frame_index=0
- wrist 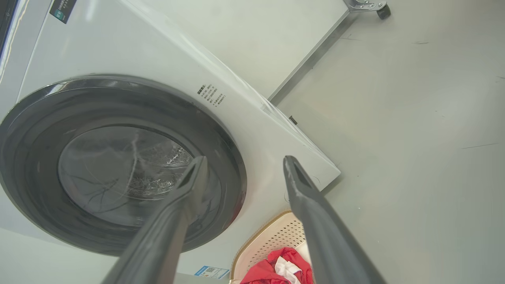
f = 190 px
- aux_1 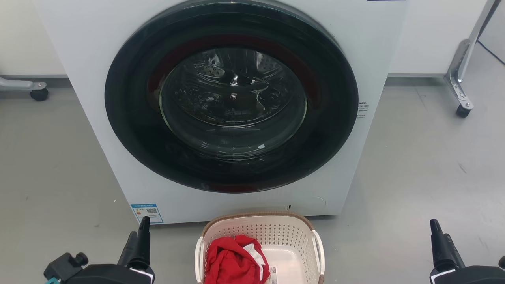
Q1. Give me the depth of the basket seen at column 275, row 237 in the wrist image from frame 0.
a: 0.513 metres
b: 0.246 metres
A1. a: 0.513 metres

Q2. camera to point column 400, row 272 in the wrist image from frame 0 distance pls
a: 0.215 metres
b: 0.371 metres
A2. b: 0.371 metres

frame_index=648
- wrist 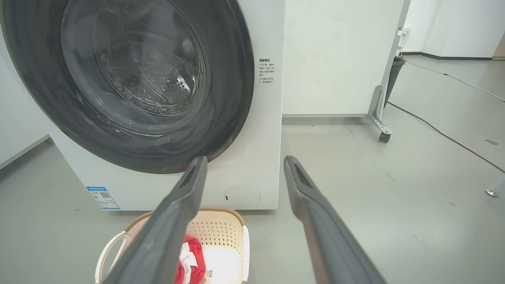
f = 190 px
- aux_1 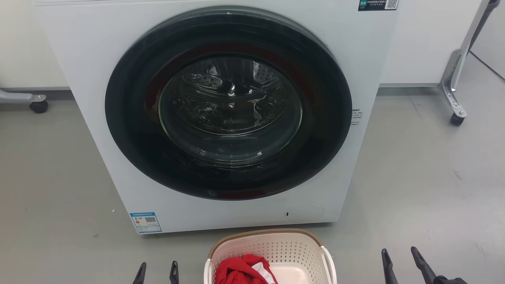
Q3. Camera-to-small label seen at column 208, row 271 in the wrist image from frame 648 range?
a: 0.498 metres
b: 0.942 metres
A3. a: 0.498 metres

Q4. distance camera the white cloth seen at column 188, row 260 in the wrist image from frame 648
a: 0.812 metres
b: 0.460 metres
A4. b: 0.460 metres

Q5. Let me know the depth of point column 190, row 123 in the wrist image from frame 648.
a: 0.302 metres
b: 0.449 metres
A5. b: 0.449 metres

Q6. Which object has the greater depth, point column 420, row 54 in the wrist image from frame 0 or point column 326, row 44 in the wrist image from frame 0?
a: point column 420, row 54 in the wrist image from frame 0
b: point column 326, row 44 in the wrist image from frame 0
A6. b: point column 326, row 44 in the wrist image from frame 0

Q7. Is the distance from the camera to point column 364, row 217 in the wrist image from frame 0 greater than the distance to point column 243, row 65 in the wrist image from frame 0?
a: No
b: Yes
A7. a: No

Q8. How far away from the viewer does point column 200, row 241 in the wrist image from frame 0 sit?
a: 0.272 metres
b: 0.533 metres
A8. b: 0.533 metres

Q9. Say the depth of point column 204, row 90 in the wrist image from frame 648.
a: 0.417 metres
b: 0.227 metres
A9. a: 0.417 metres

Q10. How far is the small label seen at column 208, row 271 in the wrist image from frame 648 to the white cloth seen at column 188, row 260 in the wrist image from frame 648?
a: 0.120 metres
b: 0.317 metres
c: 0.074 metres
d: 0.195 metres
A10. c: 0.074 metres

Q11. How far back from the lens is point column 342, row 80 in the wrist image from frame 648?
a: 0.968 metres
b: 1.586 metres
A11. a: 0.968 metres

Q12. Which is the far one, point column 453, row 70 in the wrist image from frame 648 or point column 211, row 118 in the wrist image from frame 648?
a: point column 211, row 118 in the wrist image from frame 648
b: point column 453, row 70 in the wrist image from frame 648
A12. b: point column 453, row 70 in the wrist image from frame 648

